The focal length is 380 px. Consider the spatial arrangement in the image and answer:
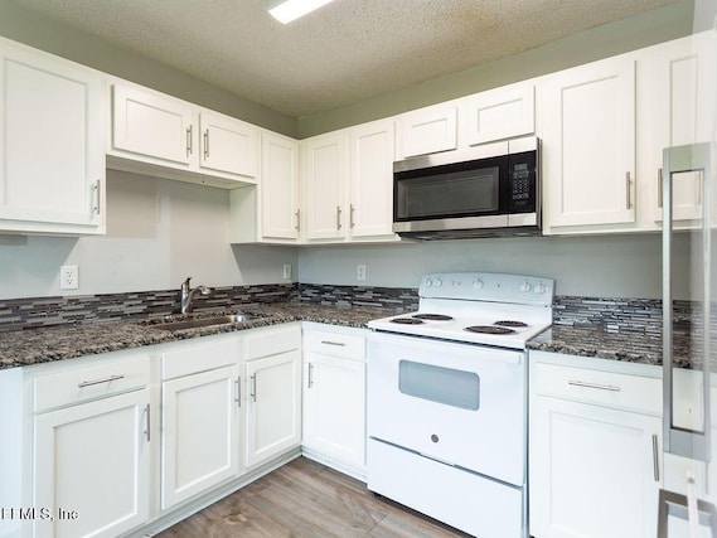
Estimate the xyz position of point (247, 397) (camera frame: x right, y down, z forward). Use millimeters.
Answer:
(-620, 714, 2102)

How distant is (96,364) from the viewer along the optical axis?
1495 mm

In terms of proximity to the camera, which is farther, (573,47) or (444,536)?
(573,47)

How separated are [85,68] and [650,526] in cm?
300

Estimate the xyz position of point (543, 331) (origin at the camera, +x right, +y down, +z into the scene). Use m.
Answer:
(0.91, 0.31, 1.93)

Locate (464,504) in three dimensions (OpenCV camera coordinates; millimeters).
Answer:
(483, 1085, 1790)

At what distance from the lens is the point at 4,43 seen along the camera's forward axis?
149 centimetres

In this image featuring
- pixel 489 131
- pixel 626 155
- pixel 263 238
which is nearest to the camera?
pixel 626 155

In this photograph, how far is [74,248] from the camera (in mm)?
1973

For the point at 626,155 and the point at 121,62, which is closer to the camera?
the point at 626,155

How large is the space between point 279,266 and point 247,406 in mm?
1352

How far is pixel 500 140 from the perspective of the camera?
6.73ft

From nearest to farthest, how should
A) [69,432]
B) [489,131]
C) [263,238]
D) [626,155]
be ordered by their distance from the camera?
[69,432] < [626,155] < [489,131] < [263,238]

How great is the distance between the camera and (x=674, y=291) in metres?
1.91

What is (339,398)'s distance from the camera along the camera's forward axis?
228cm

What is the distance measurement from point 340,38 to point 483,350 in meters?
1.85

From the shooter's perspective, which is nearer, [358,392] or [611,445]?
[611,445]

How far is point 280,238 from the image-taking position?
2767mm

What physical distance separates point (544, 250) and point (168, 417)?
217 centimetres

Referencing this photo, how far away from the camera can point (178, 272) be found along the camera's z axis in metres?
2.48

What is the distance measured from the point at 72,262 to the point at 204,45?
143 cm

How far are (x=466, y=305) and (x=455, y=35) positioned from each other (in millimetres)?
1554

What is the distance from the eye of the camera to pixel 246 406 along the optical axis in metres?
2.10
